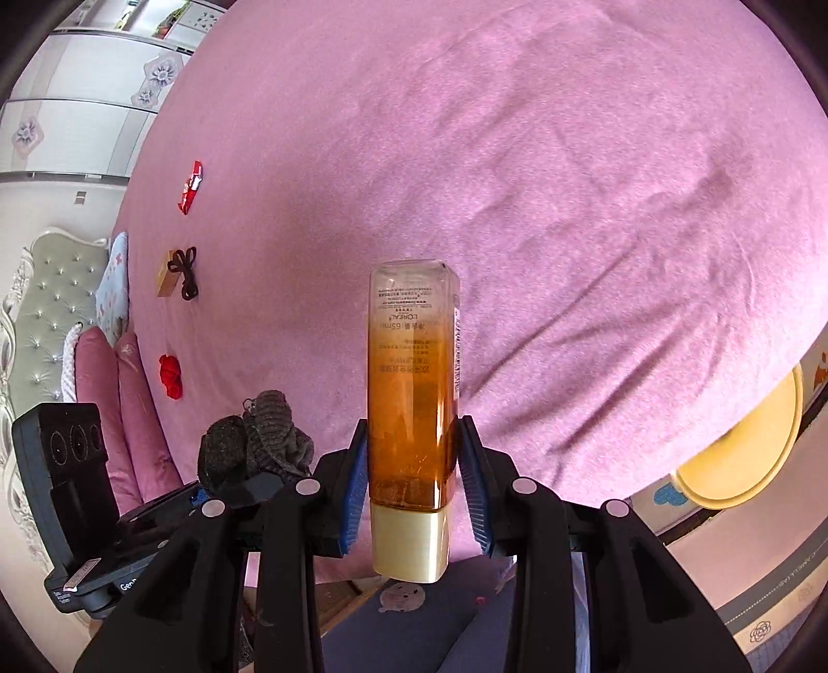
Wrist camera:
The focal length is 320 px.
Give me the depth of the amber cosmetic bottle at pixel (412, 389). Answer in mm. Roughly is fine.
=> Roughly 103 mm from the viewpoint.
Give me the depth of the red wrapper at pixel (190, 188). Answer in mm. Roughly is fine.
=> Roughly 430 mm from the viewpoint.
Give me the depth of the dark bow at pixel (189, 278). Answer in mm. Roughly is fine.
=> Roughly 450 mm from the viewpoint.
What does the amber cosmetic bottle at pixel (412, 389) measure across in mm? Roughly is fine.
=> It measures about 30 mm.
